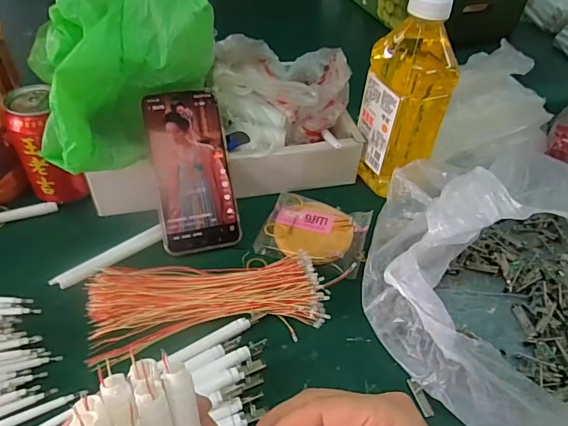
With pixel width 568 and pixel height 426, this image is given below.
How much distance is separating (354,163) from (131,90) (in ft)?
0.85

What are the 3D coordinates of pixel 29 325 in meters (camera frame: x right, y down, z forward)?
(-0.220, 0.098, 0.394)

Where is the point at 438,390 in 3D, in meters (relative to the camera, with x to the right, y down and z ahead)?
(0.126, 0.144, 0.354)

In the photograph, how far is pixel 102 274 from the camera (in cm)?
42.7

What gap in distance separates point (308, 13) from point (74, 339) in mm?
1045

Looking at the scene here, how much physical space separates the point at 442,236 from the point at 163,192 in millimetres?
271

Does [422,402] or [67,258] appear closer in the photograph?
[422,402]

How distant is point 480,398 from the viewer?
0.34 m

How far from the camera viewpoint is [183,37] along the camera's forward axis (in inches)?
14.53

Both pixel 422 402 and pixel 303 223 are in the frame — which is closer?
pixel 422 402

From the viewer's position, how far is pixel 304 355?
38.7 cm

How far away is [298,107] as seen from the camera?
526 millimetres

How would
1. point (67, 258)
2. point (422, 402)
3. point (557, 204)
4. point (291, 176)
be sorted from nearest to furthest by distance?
point (422, 402) → point (557, 204) → point (67, 258) → point (291, 176)

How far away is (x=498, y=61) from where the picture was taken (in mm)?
610

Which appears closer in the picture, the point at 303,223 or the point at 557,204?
the point at 557,204

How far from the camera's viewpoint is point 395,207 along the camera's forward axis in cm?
49.7

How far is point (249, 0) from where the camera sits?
48.45 inches

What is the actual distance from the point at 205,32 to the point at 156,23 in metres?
0.04

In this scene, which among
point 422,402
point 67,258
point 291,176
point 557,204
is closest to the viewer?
point 422,402

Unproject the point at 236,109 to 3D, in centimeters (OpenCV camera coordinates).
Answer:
(-5.1, -11.2, 48.4)

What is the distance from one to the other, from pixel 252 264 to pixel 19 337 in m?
0.21

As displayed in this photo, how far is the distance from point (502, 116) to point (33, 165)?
0.56m

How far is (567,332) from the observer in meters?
0.41
